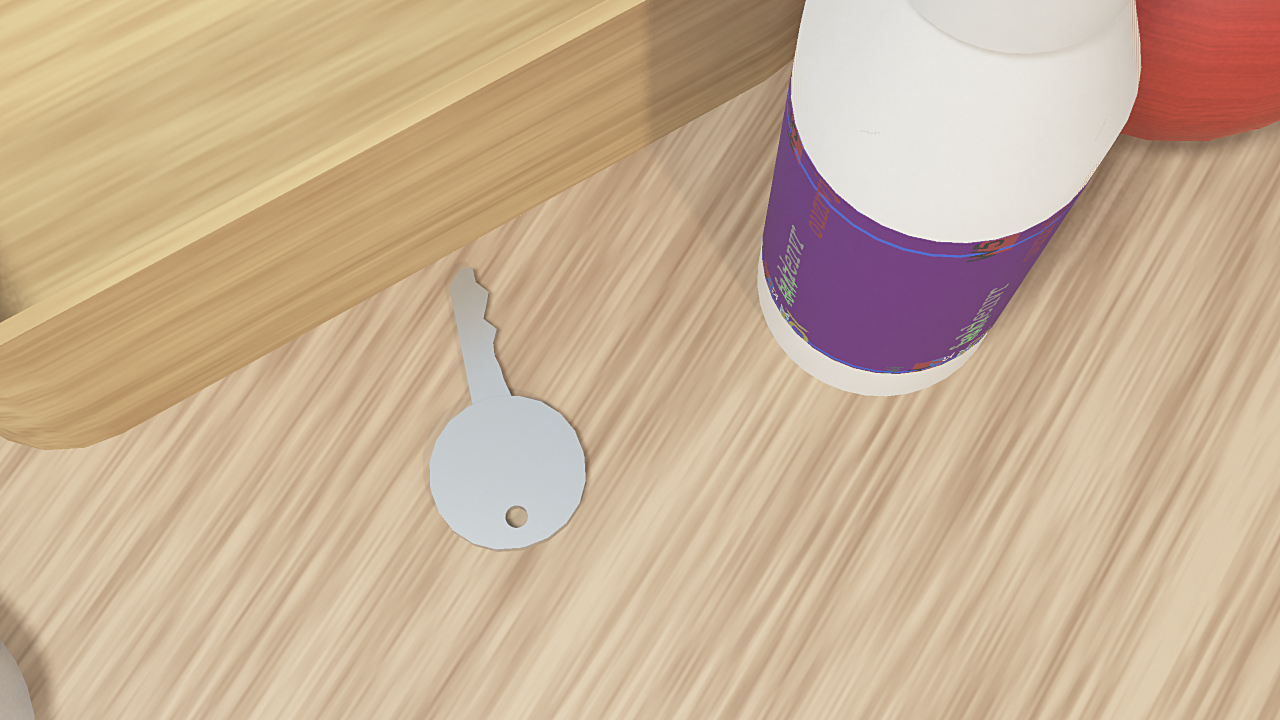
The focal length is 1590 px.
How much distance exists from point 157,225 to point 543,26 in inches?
3.22

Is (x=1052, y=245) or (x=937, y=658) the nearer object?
(x=937, y=658)

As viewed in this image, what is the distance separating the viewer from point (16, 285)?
0.292 metres

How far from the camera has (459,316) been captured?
290mm

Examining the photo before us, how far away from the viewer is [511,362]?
0.290 metres

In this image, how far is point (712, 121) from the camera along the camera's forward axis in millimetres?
303

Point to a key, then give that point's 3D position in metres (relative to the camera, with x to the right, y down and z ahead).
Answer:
(502, 447), at (-0.024, 0.016, 0.282)

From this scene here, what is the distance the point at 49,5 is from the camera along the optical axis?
12.14 inches

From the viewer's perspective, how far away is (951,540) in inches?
11.01

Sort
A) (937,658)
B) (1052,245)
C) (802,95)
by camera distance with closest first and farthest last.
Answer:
(802,95)
(937,658)
(1052,245)

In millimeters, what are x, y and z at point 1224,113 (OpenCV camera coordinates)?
(95, -40, 260)

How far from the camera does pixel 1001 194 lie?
19.8cm

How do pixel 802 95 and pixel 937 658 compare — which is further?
pixel 937 658

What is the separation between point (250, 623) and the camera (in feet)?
0.909

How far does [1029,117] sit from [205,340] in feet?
0.488

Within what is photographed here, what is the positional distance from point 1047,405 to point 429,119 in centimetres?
12.2

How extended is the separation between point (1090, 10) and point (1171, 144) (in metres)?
0.143

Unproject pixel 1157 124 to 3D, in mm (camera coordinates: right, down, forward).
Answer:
(86, -39, 265)
